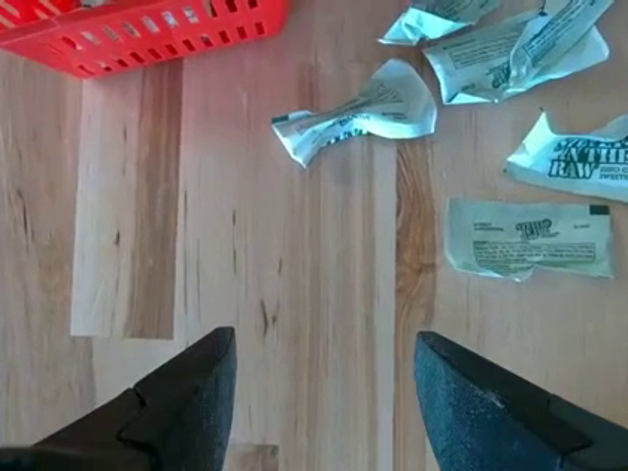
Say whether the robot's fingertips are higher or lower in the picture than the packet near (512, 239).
Lower.
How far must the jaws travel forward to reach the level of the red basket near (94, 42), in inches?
Approx. 3.4 in.
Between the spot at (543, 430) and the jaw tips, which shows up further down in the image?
The spot at (543, 430).
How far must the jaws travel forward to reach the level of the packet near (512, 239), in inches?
Approx. 3.2 in.
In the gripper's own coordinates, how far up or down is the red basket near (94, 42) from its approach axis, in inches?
2.9 in up.
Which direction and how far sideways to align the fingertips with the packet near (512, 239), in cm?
7.5 cm right.
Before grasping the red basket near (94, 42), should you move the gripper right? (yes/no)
No
